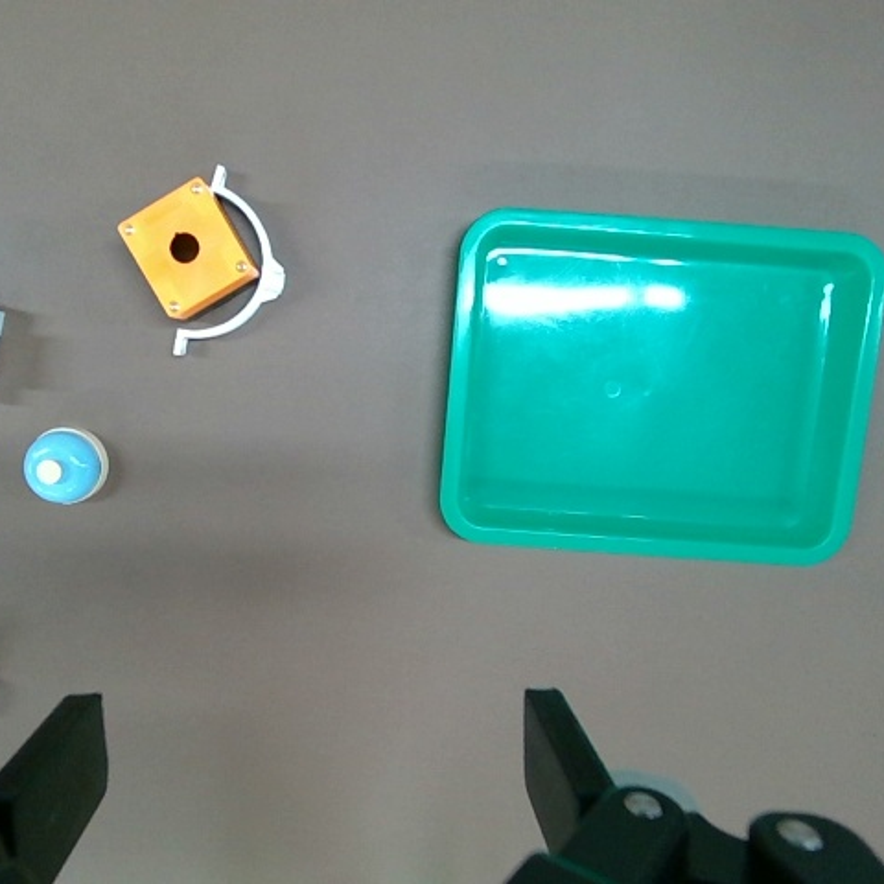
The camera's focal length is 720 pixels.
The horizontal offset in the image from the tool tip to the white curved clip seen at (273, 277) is 6 cm left.
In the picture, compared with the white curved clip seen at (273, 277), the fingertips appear lower.
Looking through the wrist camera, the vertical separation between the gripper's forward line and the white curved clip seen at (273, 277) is 15 cm up.
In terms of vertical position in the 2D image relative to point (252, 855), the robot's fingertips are further up.
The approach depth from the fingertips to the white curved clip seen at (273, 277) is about 42 cm.
